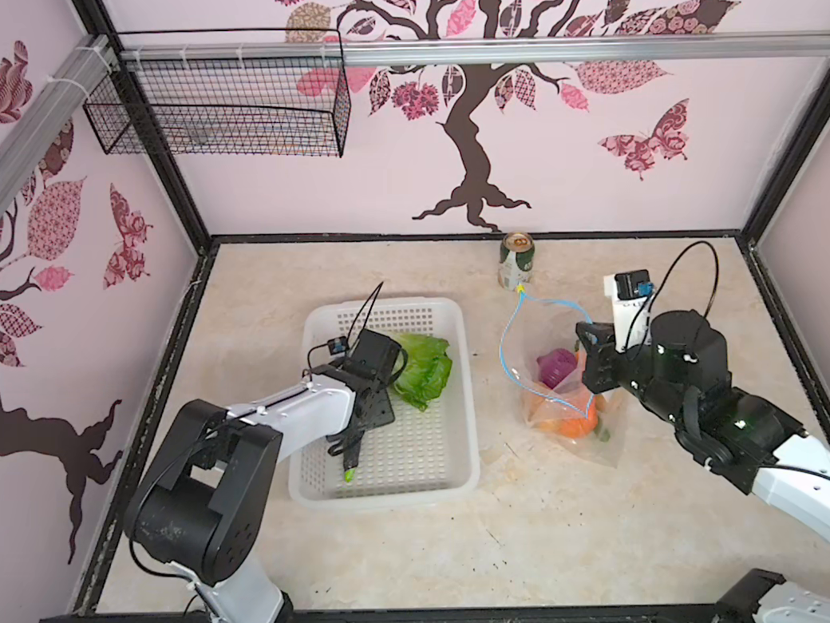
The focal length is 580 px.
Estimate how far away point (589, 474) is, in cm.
91.2
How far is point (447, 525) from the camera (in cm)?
86.5
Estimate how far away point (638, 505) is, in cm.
88.2
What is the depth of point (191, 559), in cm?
46.4
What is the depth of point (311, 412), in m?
0.60
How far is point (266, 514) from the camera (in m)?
0.52
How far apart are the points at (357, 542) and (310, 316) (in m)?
0.37
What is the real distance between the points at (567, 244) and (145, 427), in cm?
88.8
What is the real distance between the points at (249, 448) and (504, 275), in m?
0.70
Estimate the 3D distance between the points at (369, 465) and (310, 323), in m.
0.26
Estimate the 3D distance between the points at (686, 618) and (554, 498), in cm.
22.9
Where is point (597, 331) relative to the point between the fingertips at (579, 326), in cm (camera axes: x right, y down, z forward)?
0.9, 0.3, -6.4
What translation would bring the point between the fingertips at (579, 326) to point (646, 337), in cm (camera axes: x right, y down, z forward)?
6.2, 0.8, -8.6
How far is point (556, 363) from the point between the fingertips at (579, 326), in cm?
16.3
